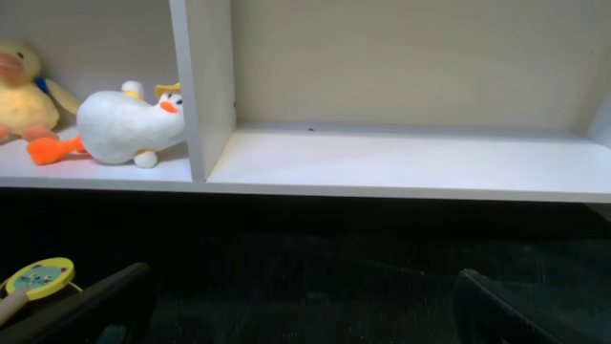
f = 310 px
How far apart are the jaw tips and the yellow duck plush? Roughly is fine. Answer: 45 centimeters.
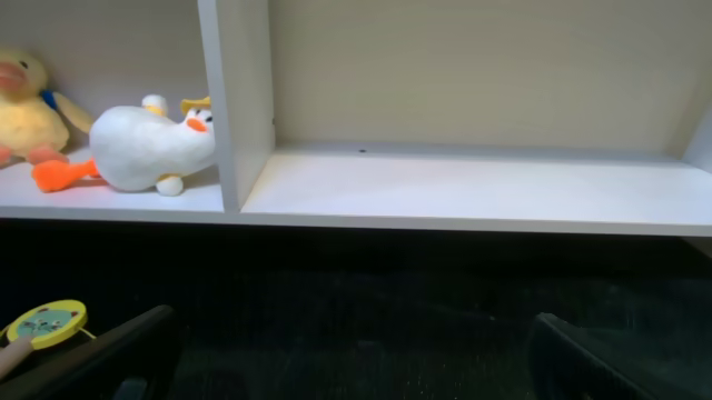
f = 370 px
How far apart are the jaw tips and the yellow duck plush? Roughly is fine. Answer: 45 centimeters.
